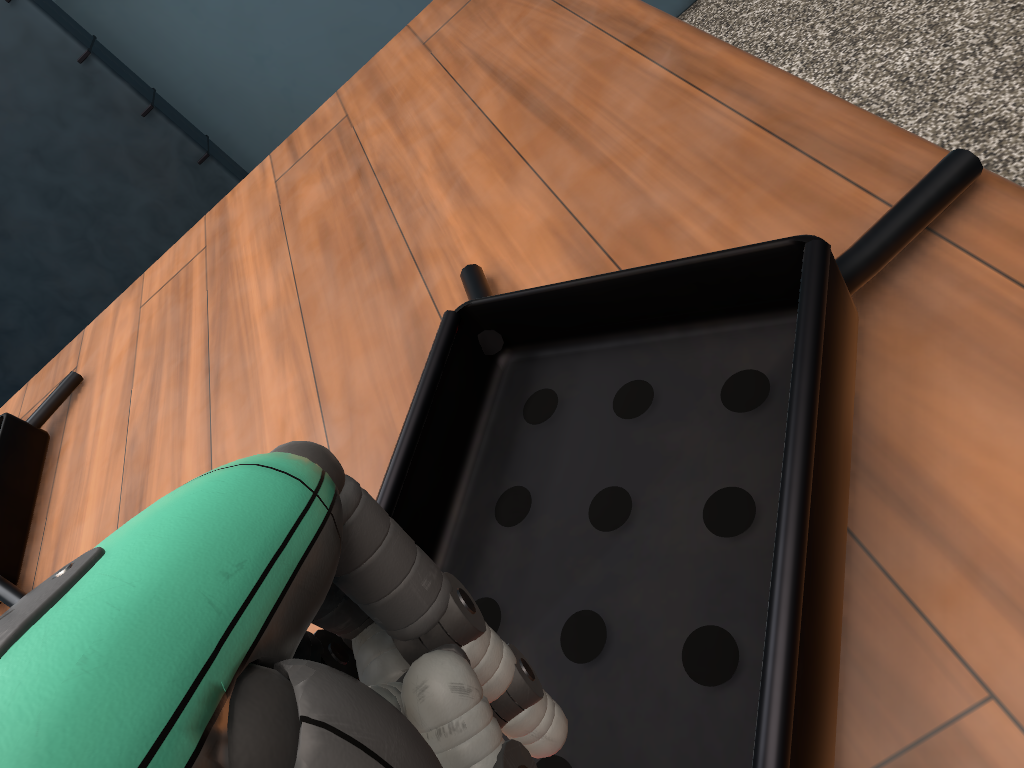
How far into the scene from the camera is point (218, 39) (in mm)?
1611

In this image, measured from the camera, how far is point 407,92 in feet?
2.40

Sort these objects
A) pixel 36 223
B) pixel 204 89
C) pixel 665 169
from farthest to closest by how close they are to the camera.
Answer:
pixel 204 89 → pixel 36 223 → pixel 665 169

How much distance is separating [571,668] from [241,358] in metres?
0.44

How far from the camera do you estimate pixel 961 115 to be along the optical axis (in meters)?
1.25

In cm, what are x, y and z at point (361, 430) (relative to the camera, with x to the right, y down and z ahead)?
(-9.8, 3.0, 47.9)

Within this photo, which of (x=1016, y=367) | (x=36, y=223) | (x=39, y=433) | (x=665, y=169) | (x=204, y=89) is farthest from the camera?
(x=204, y=89)

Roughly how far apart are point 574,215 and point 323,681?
40.7cm

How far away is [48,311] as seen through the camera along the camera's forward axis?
1.59 metres

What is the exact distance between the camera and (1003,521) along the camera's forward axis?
0.804ft

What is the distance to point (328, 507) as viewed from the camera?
0.410ft

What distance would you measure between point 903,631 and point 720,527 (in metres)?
0.07

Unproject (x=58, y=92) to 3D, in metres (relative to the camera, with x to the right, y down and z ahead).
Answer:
(-0.835, -0.537, 1.353)

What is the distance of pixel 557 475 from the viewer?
0.36 m

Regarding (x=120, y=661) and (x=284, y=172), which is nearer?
(x=120, y=661)

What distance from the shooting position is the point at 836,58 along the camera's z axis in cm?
150.0

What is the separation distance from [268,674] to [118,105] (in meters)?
1.59

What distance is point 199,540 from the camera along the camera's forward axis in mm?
101

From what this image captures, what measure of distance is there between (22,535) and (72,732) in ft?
2.45

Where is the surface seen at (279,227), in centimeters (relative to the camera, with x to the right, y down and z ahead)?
(-23.4, -15.8, 74.0)

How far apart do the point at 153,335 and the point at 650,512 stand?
25.59 inches

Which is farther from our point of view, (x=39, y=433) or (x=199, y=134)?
(x=199, y=134)
